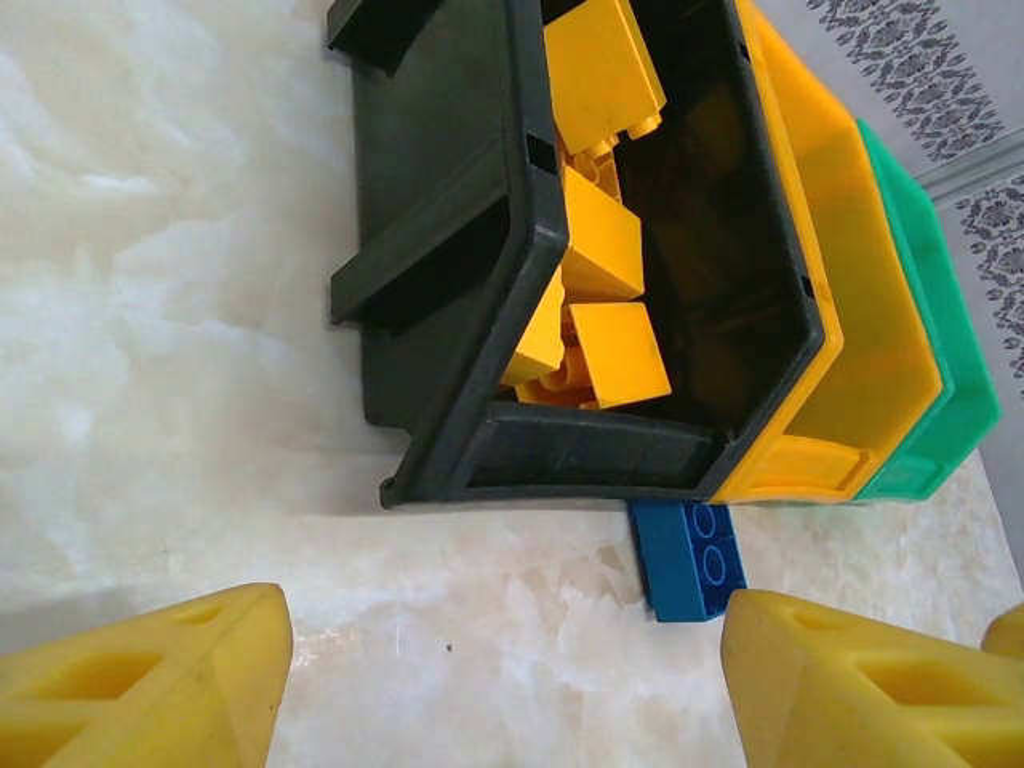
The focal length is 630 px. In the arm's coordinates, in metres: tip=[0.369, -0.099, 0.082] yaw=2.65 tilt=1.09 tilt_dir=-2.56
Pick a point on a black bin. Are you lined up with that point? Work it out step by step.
Black bin: at (442, 287)
Going straight down, the gripper lands at: (300, 637)
Error right in the picture: about 0.001 m
Error up in the picture: about 0.071 m
Picture right, in the arm's axes = (cos(yaw), sin(yaw)) = (cos(2.65), sin(2.65)) = (-0.882, 0.472)
Picture up, in the arm's axes = (-sin(yaw), cos(yaw)) = (-0.472, -0.882)
Move = error right * picture right + error up * picture up = 0.001 * (-0.882, 0.472) + 0.071 * (-0.472, -0.882) = (-0.034, -0.062) m
Goal = tip + move = (0.369, -0.099) + (-0.034, -0.062) = (0.335, -0.161) m
Length of the move = sqrt((-0.034)^2 + (-0.062)^2) = 0.071 m
Lined up (within 0.02 m)? 0.071 >= 0.02, so no
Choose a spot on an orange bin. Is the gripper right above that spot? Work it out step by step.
Orange bin: at (872, 383)
Going straight down, the gripper lands at: (300, 637)
Error right in the picture: about 0.220 m
Error up in the picture: about 0.112 m
Picture right, in the arm's axes = (cos(yaw), sin(yaw)) = (cos(2.65), sin(2.65)) = (-0.882, 0.472)
Picture up, in the arm's axes = (-sin(yaw), cos(yaw)) = (-0.472, -0.882)
Move = error right * picture right + error up * picture up = 0.220 * (-0.882, 0.472) + 0.112 * (-0.472, -0.882) = (-0.247, 0.005) m
Goal = tip + move = (0.369, -0.099) + (-0.247, 0.005) = (0.122, -0.094) m
Length of the move = sqrt((-0.247)^2 + 0.005^2) = 0.247 m
Lined up (within 0.02 m)? 0.247 >= 0.02, so no
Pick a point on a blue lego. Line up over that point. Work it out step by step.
Blue lego: at (688, 552)
Going straight down, the gripper lands at: (300, 637)
Error right in the picture: about 0.119 m
Error up in the picture: about 0.031 m
Picture right, in the arm's axes = (cos(yaw), sin(yaw)) = (cos(2.65), sin(2.65)) = (-0.882, 0.472)
Picture up, in the arm's axes = (-sin(yaw), cos(yaw)) = (-0.472, -0.882)
Move = error right * picture right + error up * picture up = 0.119 * (-0.882, 0.472) + 0.031 * (-0.472, -0.882) = (-0.120, 0.029) m
Goal = tip + move = (0.369, -0.099) + (-0.120, 0.029) = (0.249, -0.070) m
Length of the move = sqrt((-0.120)^2 + 0.029^2) = 0.123 m
Lined up before the move (within 0.02 m)? 0.123 >= 0.02, so no
